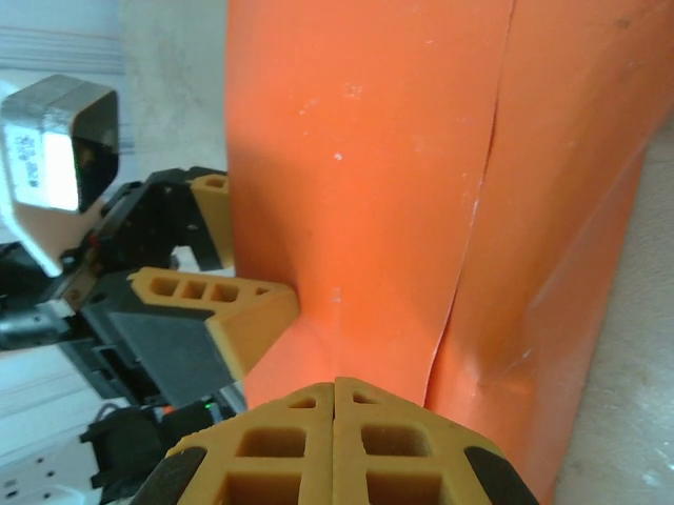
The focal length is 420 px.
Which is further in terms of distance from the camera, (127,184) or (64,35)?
(64,35)

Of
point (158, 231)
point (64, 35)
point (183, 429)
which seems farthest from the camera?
point (64, 35)

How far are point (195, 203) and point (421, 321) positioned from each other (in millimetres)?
159

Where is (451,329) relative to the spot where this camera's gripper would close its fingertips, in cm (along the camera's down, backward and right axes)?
(-1.3, -1.6, 3.0)

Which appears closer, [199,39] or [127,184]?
[127,184]

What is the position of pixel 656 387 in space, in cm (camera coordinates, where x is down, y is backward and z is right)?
(4.5, -13.5, 10.5)

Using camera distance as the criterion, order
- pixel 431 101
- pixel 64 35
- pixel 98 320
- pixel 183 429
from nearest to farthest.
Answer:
pixel 431 101
pixel 98 320
pixel 183 429
pixel 64 35

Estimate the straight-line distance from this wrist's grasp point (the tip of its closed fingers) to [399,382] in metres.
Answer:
0.045

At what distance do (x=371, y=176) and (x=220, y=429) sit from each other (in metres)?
0.078

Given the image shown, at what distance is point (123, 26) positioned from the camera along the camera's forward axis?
54.1 cm

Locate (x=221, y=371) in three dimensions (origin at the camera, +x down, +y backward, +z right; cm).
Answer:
(4.8, -16.2, -4.4)

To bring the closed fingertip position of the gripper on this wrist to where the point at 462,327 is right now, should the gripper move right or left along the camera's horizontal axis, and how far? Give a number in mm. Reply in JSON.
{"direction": "right", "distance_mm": 32}

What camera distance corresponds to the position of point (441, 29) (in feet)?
0.300

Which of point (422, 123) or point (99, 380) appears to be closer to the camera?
point (422, 123)

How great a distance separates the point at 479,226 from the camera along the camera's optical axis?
0.095 m

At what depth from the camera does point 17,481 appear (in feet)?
1.259

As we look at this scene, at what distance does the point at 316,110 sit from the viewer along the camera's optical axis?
0.131 meters

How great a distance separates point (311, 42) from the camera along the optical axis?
125 mm

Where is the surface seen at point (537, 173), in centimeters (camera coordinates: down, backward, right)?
(-1.6, -8.4, 4.1)

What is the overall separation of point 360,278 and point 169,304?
7.3cm

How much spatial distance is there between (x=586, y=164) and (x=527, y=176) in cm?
1.1

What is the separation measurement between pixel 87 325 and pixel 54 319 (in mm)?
12

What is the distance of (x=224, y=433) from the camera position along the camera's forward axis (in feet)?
0.225

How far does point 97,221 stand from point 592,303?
213mm

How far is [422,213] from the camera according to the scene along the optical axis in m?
0.108

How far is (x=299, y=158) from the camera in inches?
5.68

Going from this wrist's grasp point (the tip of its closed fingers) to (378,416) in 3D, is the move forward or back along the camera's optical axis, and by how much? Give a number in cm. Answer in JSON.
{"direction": "back", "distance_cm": 2.0}
